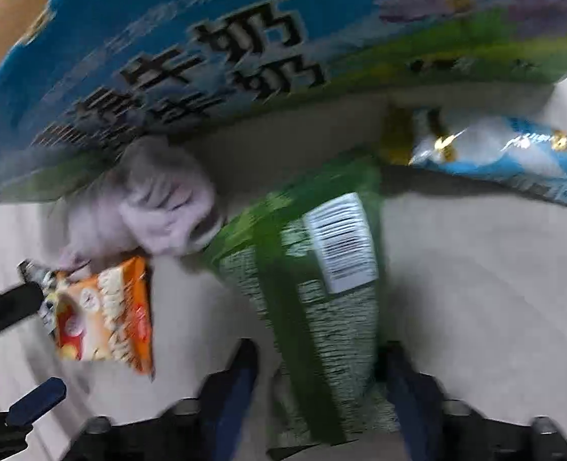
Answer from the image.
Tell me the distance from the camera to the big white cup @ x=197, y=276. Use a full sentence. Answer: There isn't a big white cup in this view.
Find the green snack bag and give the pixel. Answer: x=322, y=308
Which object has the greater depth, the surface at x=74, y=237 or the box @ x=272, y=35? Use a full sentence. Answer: Seen from the camera, of the surface at x=74, y=237 and the box @ x=272, y=35 the further one is the surface at x=74, y=237.
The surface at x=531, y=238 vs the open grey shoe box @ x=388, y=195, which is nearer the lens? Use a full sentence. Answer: This image doesn't seem to have an open grey shoe box in it.
